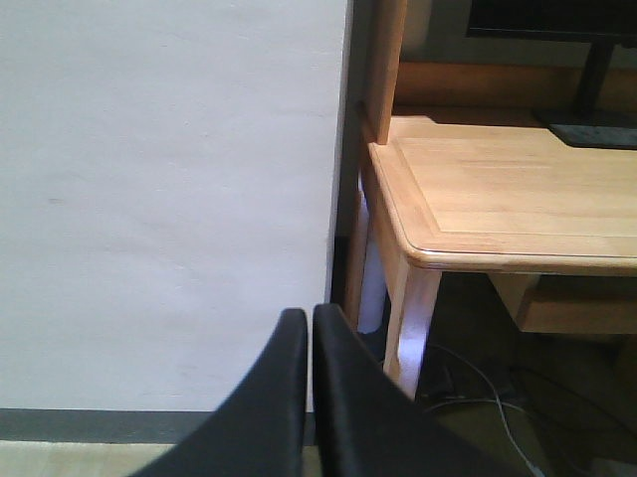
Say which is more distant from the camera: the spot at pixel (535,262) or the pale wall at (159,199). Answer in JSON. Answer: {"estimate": "pale wall at (159,199)"}
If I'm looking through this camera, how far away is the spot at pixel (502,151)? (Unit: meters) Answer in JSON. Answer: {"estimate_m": 0.768}
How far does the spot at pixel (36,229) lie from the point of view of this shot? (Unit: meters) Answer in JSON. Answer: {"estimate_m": 0.832}
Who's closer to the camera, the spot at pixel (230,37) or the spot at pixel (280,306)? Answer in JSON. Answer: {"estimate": "spot at pixel (230,37)"}
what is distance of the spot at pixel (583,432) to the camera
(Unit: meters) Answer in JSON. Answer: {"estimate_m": 1.211}
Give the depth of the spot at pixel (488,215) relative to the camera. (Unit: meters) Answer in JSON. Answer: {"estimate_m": 0.593}
